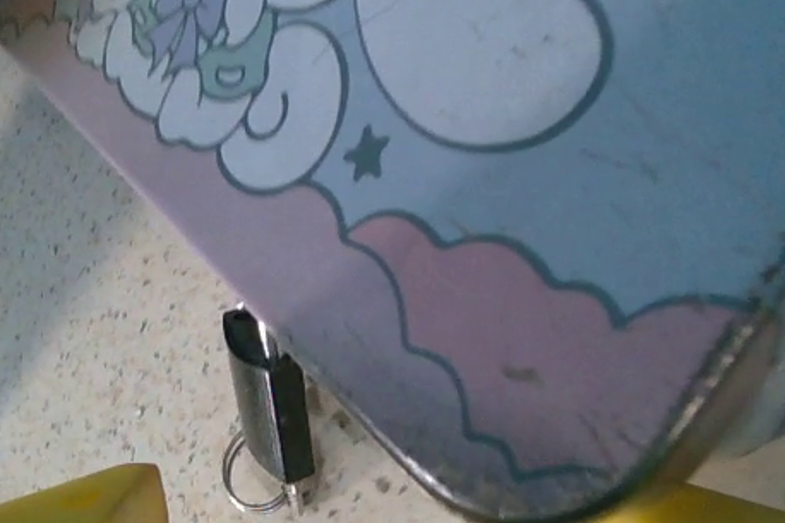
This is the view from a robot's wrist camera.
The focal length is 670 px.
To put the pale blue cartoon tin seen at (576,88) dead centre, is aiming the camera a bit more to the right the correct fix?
yes

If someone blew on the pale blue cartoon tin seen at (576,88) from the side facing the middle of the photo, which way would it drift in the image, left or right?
right

